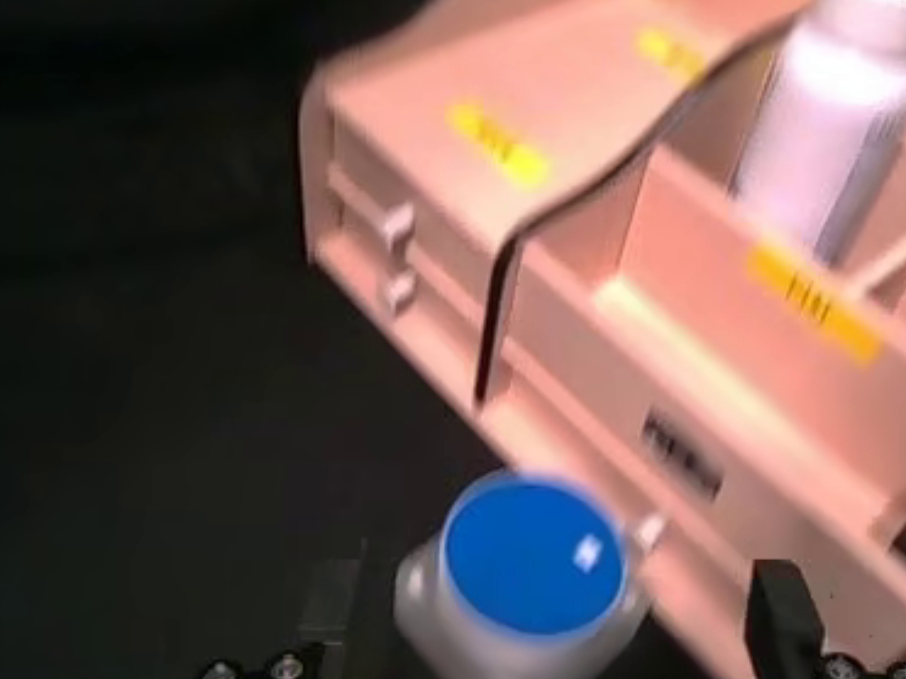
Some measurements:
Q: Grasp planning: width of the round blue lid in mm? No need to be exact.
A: 52 millimeters
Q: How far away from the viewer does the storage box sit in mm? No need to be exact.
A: 350 millimeters
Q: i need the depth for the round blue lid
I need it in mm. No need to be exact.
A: 270 millimeters
